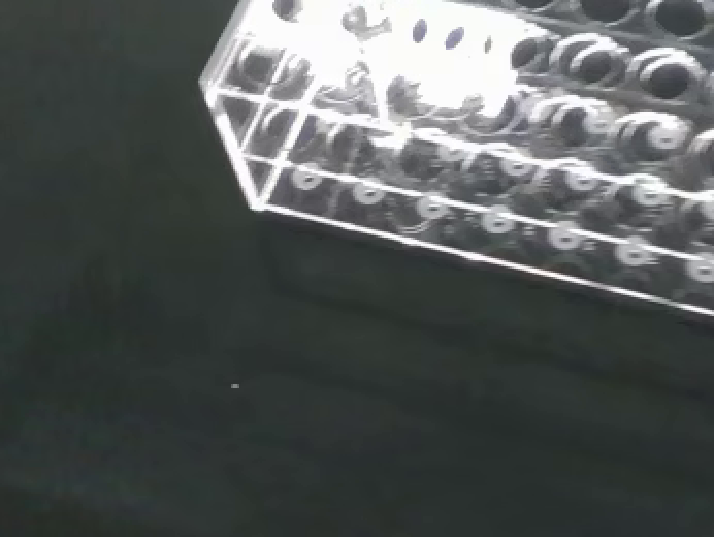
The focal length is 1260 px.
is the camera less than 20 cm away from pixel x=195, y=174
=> no
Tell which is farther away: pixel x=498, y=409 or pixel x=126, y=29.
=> pixel x=126, y=29
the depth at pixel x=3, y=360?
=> 43.5 cm
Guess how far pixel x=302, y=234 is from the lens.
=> 44.4 cm
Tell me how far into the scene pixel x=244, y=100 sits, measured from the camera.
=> 44.0 cm
